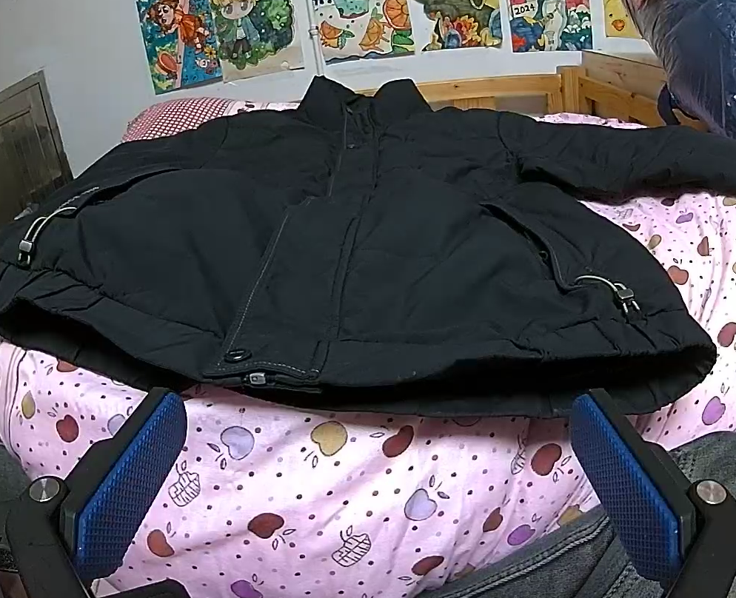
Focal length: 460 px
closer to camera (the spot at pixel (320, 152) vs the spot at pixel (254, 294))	The spot at pixel (254, 294).
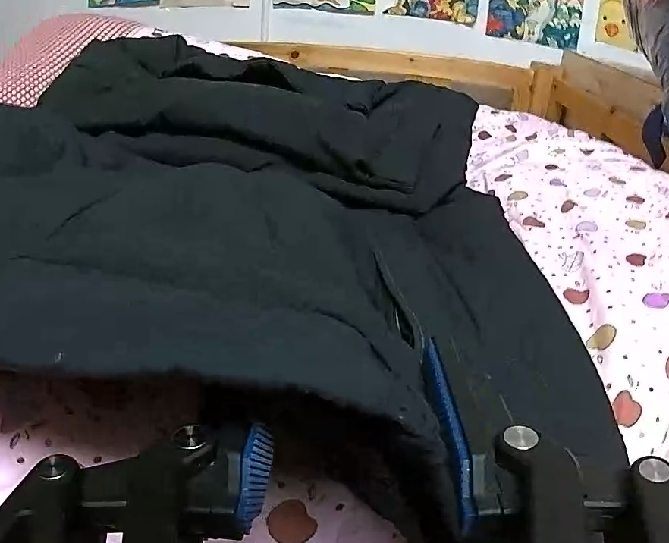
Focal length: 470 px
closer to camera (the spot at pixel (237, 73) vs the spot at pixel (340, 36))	The spot at pixel (237, 73).
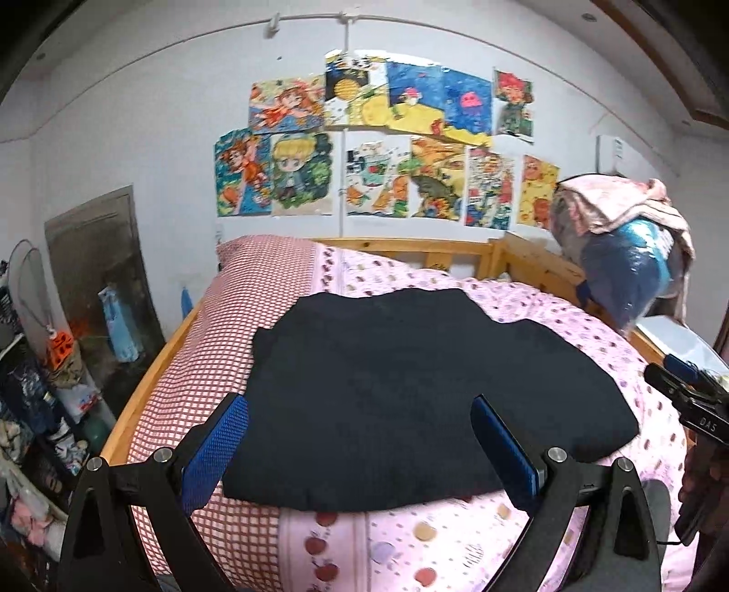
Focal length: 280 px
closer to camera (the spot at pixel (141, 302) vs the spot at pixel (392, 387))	The spot at pixel (392, 387).
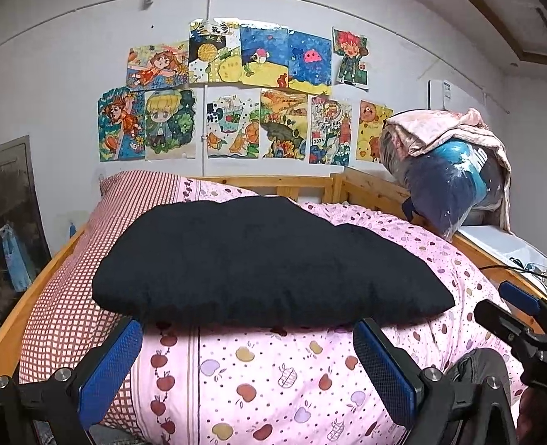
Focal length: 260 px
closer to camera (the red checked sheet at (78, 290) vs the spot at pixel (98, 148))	The red checked sheet at (78, 290).
